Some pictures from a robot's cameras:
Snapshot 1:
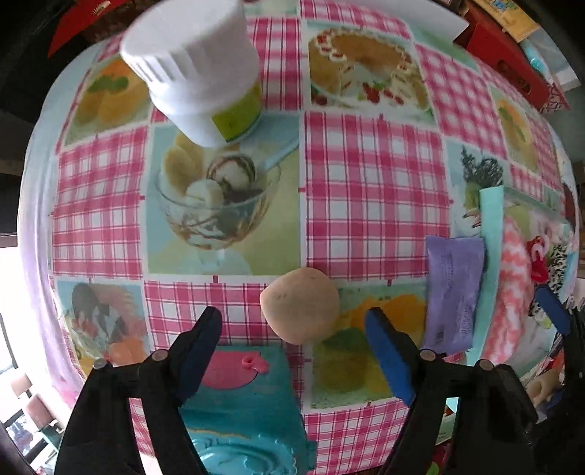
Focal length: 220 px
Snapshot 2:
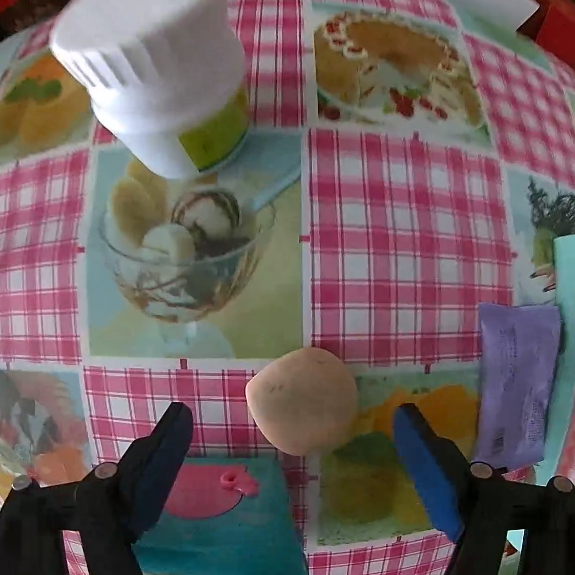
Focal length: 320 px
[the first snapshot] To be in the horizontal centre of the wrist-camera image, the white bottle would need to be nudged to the right.
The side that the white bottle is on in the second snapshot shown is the left.
